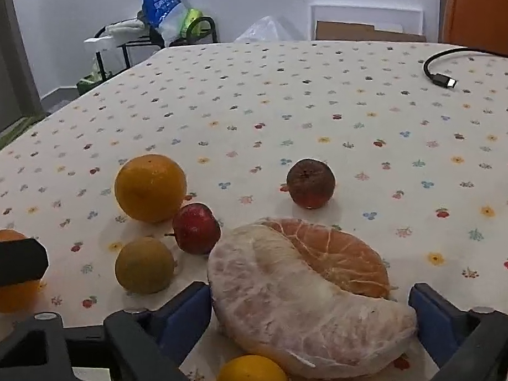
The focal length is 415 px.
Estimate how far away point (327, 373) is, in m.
0.130
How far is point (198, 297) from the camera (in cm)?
13.3
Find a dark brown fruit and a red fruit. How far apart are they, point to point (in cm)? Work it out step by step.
Dark brown fruit: pixel (311, 182), depth ≈ 21.1 cm
Red fruit: pixel (195, 227), depth ≈ 18.6 cm
Offset in the image plane ≈ 5.7 cm
Depth offset = 21.1 − 18.6 = 2.5 cm
Straight-line distance = √(offset in the image plane² + depth offset²) = √(5.7² + 2.5²) = 6.2 cm
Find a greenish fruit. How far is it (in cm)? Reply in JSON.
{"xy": [145, 265], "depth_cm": 16.8}
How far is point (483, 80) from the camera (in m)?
0.353
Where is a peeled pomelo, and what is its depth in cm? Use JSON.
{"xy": [305, 285], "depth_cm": 15.2}
